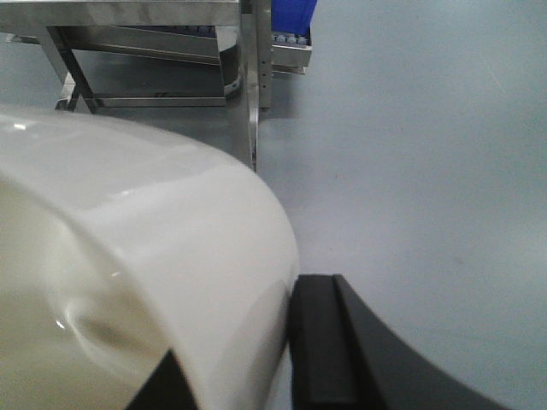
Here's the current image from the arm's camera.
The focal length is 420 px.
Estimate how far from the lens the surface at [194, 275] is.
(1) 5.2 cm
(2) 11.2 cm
2

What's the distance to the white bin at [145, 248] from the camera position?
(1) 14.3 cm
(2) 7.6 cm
1

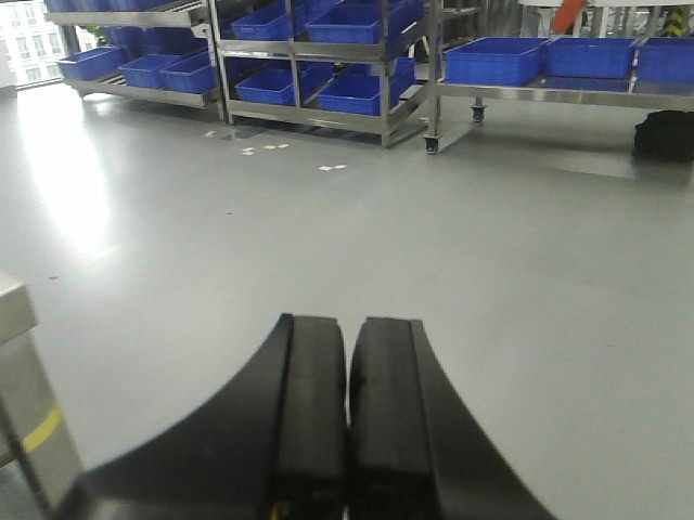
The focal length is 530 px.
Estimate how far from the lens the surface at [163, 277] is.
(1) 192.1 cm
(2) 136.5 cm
1

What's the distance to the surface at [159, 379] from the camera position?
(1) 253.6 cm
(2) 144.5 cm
2

